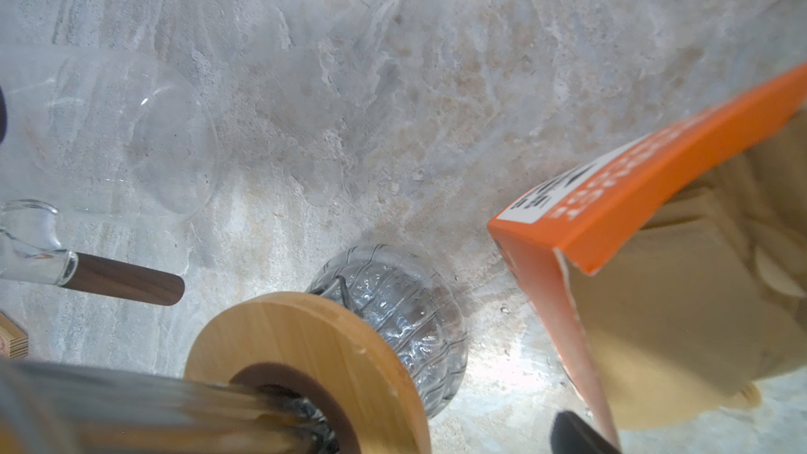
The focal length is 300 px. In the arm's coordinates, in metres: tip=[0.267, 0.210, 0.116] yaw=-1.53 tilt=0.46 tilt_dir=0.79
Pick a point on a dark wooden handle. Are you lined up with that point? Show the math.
Dark wooden handle: pixel (103, 277)
Spot straight below the gripper: (405, 428)
Offset right in the image ≈ -0.203 m
Offset up in the image ≈ 0.026 m
Image right, in the arm's axes = (cos(yaw), sin(yaw)) = (cos(-1.53), sin(-1.53)) = (0.041, -0.999)
Image up, in the arm's axes = (-sin(yaw), cos(yaw)) = (0.999, 0.041)
Move = offset right × image right + offset up × image up = -0.203 × (0.041, -0.999) + 0.026 × (0.999, 0.041) = (0.018, 0.204) m
Target = tip + move = (0.267, 0.210) + (0.018, 0.204) = (0.285, 0.414) m
Length of the move = √(0.018² + 0.204²) = 0.205 m
Lined up (within 0.02 m)? 0.205 ≥ 0.02, so no
